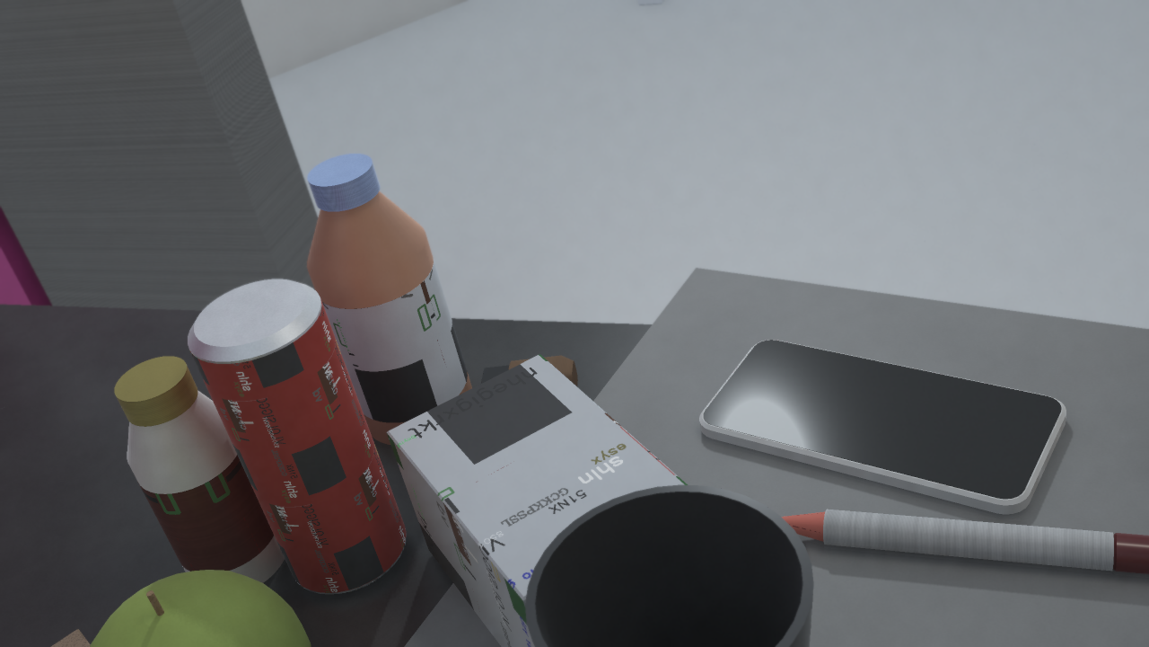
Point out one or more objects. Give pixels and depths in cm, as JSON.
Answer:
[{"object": "bottle", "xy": [193, 473], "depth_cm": 49.8}, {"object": "phone", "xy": [889, 424], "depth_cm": 53.2}]

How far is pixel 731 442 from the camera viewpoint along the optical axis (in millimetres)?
551

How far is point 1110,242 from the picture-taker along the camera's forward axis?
2.10 m

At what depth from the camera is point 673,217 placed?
2445 mm

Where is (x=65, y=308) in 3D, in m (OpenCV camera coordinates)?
(-0.329, -0.010, 0.784)

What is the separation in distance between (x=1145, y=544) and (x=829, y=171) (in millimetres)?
2096

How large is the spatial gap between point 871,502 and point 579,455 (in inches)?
5.26

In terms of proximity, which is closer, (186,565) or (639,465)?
(639,465)

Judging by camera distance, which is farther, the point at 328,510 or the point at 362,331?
the point at 362,331

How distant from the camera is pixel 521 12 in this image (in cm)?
359.1

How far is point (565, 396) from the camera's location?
0.49 meters

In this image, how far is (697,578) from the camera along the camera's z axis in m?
0.40

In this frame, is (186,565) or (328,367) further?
(186,565)

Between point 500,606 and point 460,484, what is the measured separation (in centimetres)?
4.8

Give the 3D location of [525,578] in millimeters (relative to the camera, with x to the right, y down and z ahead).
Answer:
(-17, 87, 412)

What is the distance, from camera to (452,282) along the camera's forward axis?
2401 millimetres

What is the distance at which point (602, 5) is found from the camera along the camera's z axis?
3505 mm

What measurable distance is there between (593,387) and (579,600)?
23.2 centimetres
